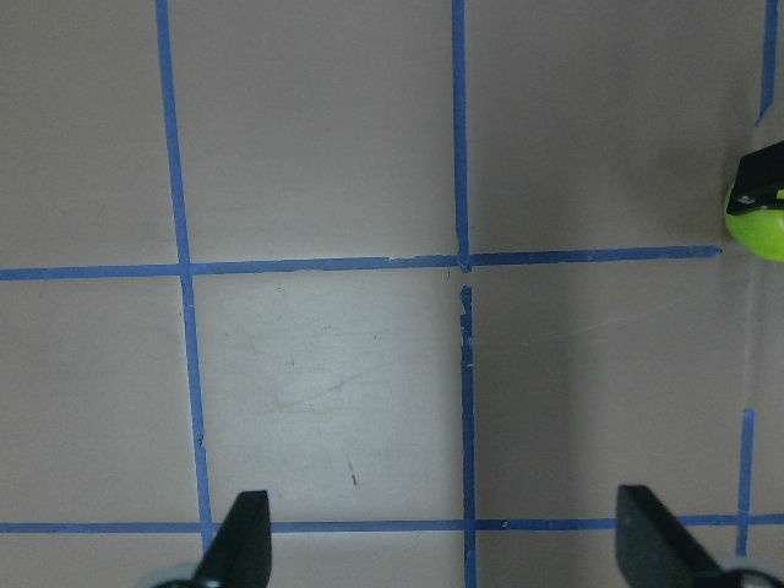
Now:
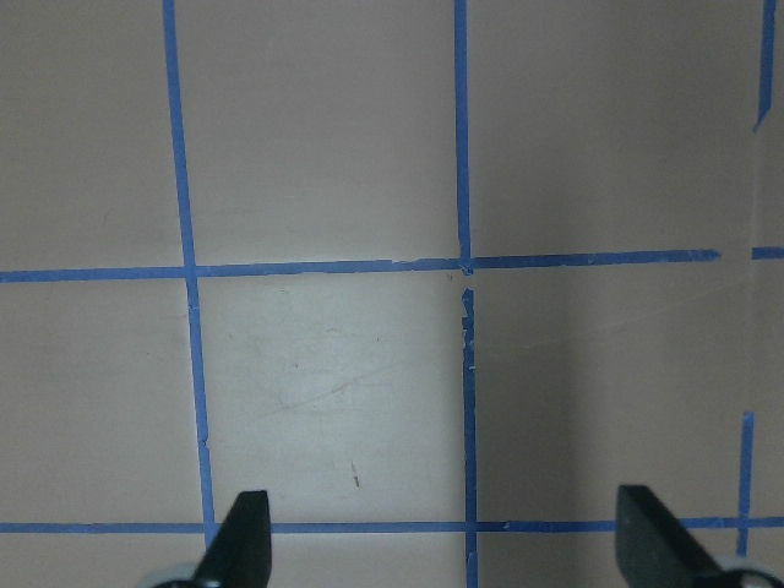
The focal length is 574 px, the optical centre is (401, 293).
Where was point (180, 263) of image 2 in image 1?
[175, 261]
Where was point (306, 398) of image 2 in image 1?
[303, 397]
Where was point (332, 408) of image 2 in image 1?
[329, 407]
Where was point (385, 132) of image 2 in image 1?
[381, 128]
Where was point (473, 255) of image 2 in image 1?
[471, 252]
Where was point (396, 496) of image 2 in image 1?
[394, 495]
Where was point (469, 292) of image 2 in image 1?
[467, 289]
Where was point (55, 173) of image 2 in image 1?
[47, 169]
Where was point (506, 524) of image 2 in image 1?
[505, 523]
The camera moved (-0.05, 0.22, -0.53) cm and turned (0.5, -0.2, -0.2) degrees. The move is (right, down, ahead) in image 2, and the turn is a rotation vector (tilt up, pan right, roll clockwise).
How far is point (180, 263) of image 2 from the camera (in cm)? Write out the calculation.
Match in image 1: (175, 261)
Lens distortion: small
Corrected for the turn = (175, 261) rotated by (-0.5, 0.2, 0.2) degrees = (178, 265)
Shift in x = 178 − 180 = -2 px, too small to triangulate
Depth ≈ 49.9 cm
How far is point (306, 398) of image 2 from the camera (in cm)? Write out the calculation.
Match in image 1: (303, 397)
Lens distortion: small
Corrected for the turn = (303, 397) rotated by (-0.5, 0.2, 0.2) degrees = (305, 402)
Shift in y = 402 − 398 = 4 px, too small to triangulate
Depth ≈ 51.5 cm
